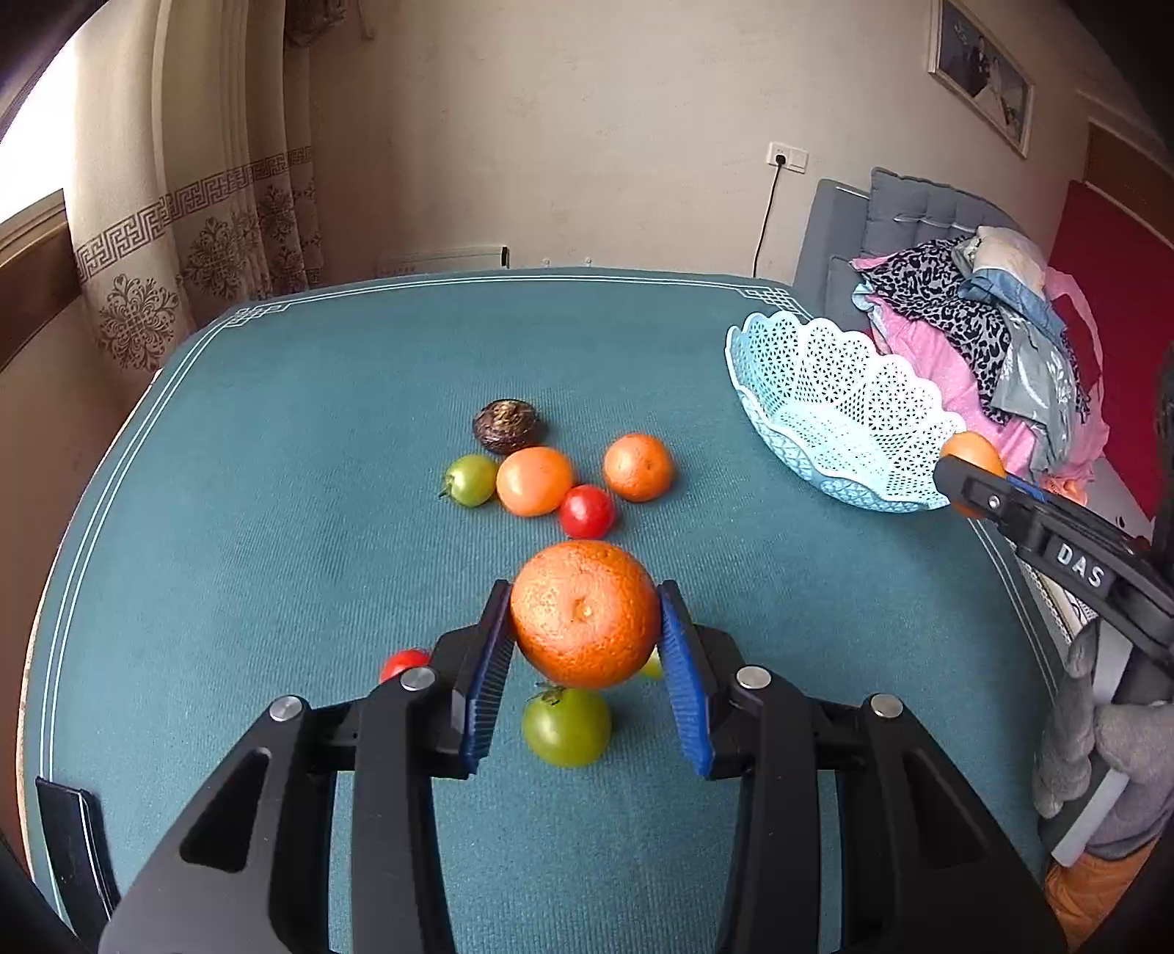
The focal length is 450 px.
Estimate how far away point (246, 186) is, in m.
0.552
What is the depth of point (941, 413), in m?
0.288
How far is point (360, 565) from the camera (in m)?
0.216
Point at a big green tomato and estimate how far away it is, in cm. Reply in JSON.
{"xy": [564, 723], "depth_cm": 15.1}
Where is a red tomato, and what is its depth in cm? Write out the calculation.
Position in the image: (588, 511)
Opposite edges: (559, 511), (614, 511)
Size in the image = 614 - 559 = 55 px
Real size ≈ 2.8 cm
Depth = focal length * real size / size in the image = 450 * 2.8 / 55 = 22.9 cm
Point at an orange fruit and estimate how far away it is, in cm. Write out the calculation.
Position in the image: (585, 607)
Opposite edges: (515, 628), (658, 600)
Size in the image = sqrt((658 - 515)^2 + (628 - 600)^2) = 146 px
Real size ≈ 3.5 cm
Depth = focal length * real size / size in the image = 450 * 3.5 / 146 = 10.8 cm
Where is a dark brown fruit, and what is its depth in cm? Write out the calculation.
Position in the image: (507, 425)
Opposite edges: (475, 436), (538, 415)
Size in the image = sqrt((538 - 475)^2 + (436 - 415)^2) = 66 px
Real size ≈ 4.1 cm
Depth = focal length * real size / size in the image = 450 * 4.1 / 66 = 28.0 cm
